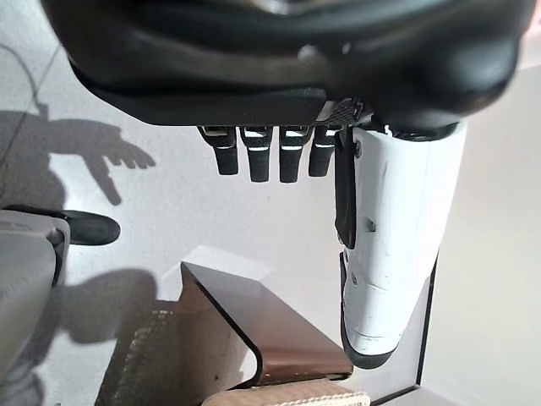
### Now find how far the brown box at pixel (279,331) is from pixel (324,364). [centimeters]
9.3 centimeters

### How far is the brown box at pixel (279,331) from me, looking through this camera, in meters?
0.487 meters

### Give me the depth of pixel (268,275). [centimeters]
81.8 centimeters

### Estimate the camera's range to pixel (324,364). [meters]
0.467 meters

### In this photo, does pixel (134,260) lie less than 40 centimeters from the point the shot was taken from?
No

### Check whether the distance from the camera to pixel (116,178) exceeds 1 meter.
No

